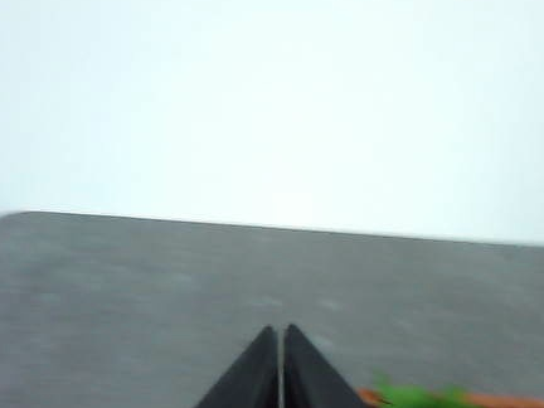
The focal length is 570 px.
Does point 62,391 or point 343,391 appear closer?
point 343,391

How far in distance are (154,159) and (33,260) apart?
7.84 inches

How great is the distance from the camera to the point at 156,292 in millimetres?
649

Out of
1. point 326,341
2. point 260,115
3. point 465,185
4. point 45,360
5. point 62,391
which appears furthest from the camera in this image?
point 465,185

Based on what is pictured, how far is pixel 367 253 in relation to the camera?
0.790 meters

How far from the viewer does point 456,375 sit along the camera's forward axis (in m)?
0.553

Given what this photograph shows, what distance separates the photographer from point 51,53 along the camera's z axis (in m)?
0.720

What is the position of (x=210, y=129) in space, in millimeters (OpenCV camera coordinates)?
(-82, -101, 768)

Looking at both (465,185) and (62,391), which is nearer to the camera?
(62,391)

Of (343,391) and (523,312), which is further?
(523,312)

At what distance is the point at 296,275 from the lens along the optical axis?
713mm

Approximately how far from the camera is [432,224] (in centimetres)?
84.3

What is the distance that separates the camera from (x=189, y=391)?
0.504m

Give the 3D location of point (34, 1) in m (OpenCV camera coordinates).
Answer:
(-0.283, -0.242, 0.695)

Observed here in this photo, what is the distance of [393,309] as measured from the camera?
658mm

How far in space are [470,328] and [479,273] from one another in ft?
0.473

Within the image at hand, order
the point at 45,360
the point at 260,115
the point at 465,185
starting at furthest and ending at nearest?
the point at 465,185
the point at 260,115
the point at 45,360

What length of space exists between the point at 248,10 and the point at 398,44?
19.5 centimetres

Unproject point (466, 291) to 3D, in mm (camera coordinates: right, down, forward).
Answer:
(244, 110, 712)

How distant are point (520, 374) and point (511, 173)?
0.341 metres

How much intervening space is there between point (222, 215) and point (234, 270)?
132 millimetres

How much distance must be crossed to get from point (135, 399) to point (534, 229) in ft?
2.096

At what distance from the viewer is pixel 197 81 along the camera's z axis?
2.426ft
